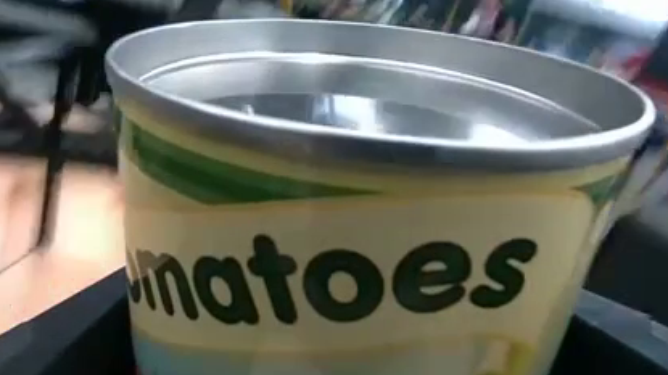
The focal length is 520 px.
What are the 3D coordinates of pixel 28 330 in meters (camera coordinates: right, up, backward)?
(-0.042, -0.020, -0.067)

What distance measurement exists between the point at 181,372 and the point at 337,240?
29 mm

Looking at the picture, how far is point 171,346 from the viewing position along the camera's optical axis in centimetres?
6.4

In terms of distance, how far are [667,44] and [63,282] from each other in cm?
297.2

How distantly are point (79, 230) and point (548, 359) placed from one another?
436mm

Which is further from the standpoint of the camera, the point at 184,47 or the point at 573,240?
the point at 184,47

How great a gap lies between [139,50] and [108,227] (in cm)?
41.0

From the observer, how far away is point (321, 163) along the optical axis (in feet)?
0.168

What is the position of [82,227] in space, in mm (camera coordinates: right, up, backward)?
(-221, -35, -436)

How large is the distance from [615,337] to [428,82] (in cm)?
5.8

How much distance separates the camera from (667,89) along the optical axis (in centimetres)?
263.4

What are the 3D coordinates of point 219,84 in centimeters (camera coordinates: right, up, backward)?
(-2.2, 2.0, -9.9)

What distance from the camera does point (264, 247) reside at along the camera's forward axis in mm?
55

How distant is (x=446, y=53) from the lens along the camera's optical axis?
0.358ft

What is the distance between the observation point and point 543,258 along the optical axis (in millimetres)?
60

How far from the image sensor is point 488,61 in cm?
10.5

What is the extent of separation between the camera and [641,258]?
87.39 inches

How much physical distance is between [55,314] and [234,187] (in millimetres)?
40

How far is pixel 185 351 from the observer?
63mm

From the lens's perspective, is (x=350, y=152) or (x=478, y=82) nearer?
(x=350, y=152)
